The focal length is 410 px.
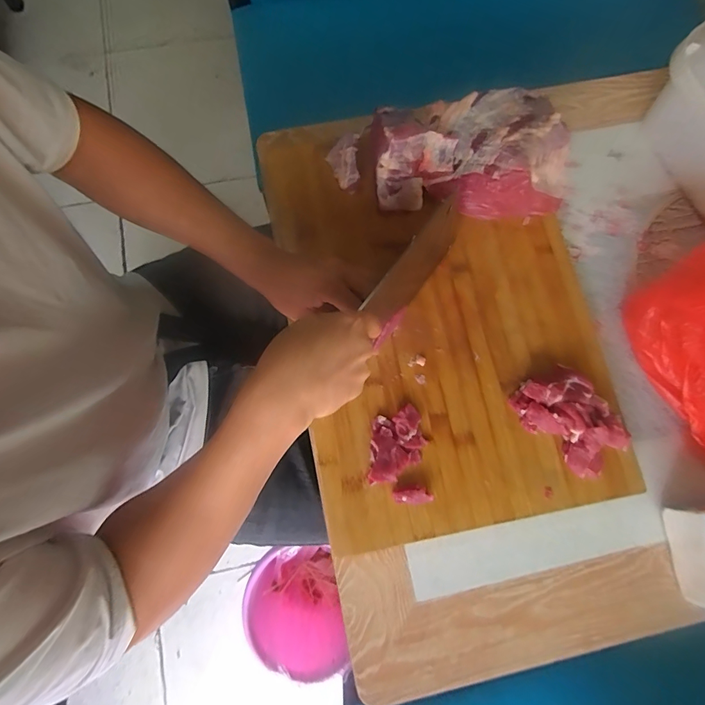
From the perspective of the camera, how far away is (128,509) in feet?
0.99

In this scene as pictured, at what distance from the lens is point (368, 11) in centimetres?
116.4

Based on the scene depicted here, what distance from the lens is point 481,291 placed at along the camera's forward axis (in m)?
0.49

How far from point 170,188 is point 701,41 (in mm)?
606

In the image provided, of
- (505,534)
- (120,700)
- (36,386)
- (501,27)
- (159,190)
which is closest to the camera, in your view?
(36,386)

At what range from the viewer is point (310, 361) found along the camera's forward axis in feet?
0.98

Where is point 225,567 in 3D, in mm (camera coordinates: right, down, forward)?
(-343, 583, 1101)

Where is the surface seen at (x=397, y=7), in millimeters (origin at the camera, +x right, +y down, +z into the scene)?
(128, -988, 1162)

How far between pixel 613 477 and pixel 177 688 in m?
1.22

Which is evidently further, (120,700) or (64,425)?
(120,700)

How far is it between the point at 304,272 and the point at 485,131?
0.27 meters

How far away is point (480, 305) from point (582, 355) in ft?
0.42

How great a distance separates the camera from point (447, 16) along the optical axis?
117.1 cm

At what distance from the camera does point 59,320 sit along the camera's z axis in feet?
1.05

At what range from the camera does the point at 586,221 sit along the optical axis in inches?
21.38

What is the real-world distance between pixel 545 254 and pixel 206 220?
39.4cm

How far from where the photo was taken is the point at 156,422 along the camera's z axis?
1.359ft

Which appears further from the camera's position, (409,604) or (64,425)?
(409,604)

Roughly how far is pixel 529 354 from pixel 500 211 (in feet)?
0.57

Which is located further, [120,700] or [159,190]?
[120,700]

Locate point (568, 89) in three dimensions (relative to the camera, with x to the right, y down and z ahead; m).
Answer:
(0.319, -0.389, 0.600)

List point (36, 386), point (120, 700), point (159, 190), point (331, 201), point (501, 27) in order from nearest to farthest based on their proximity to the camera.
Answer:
point (36, 386) → point (159, 190) → point (331, 201) → point (120, 700) → point (501, 27)

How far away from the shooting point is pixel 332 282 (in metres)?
0.42
